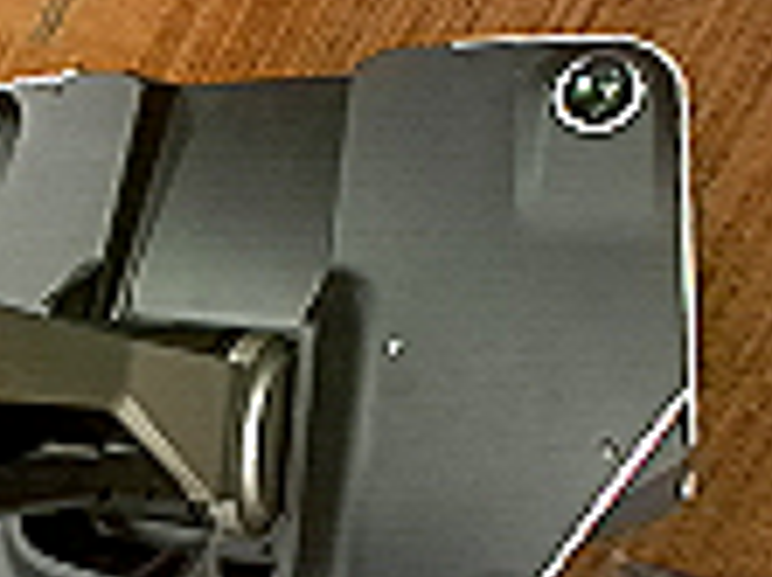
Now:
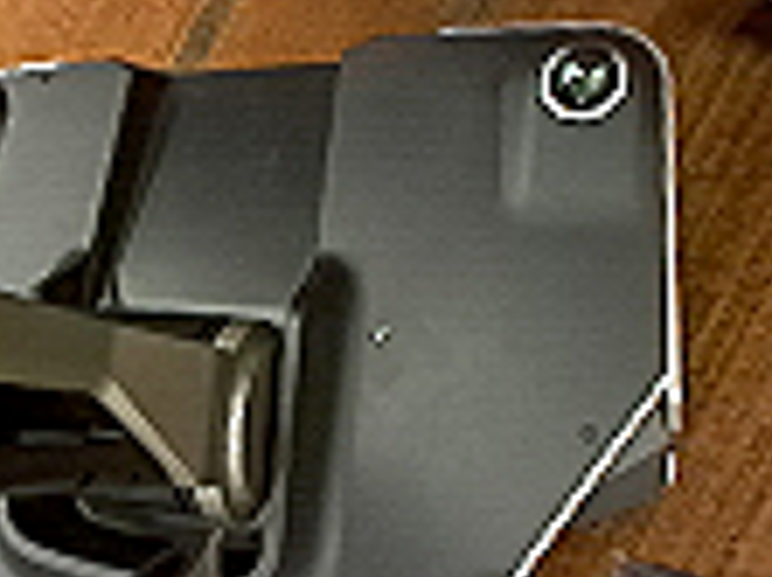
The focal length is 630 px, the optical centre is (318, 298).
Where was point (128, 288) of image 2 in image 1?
[143, 298]
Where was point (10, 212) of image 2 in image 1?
[21, 228]
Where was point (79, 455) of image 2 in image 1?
[96, 471]
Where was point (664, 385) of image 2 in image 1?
[685, 399]
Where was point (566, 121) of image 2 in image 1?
[581, 135]
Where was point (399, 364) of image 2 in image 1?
[413, 378]
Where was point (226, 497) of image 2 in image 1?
[240, 511]
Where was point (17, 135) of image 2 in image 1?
[30, 147]
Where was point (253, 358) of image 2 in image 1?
[267, 371]
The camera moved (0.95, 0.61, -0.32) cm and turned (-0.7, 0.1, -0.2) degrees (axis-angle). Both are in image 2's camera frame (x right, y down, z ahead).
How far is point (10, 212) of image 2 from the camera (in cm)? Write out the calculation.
Same point in image 1: (21, 228)
Lens distortion: small
Corrected for the turn = (21, 228) rotated by (0.7, -0.1, 0.2) degrees = (19, 219)
Disparity in x = 19 - 10 = 9 px, too small to triangulate
Estimated depth ≈ 52.9 cm
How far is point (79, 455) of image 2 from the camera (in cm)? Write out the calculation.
Same point in image 1: (96, 471)
Lens distortion: small
Corrected for the turn = (96, 471) rotated by (0.7, -0.1, 0.2) degrees = (95, 462)
Disparity in x = 95 - 79 = 16 px
Pixels from centre = 95 - 318 = -223 px
Depth = (focal length × move right - pixels from centre × move ahead) / disparity = (630 × 0.95 - (-223) × (-0.32)) / 16 = (598.5 - 71.36) / 16 = 527.14 / 16 = 32.9 cm
